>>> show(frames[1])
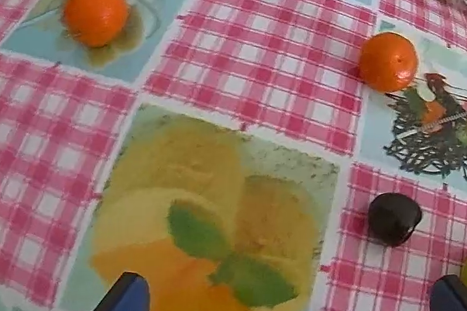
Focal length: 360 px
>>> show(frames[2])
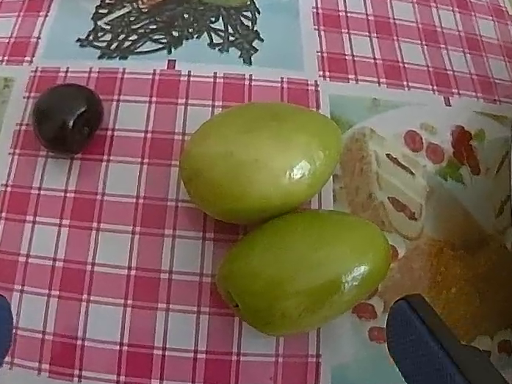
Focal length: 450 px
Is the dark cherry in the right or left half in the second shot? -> Left
